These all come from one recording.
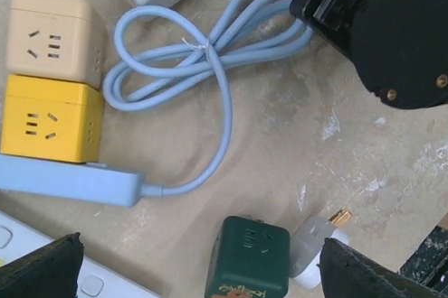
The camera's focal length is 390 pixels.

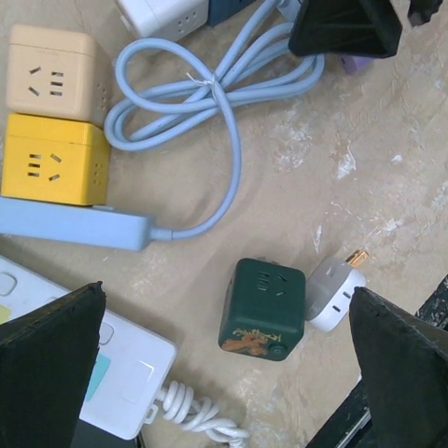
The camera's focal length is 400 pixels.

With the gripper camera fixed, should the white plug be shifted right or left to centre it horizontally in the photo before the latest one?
left
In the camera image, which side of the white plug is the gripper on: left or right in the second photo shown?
left
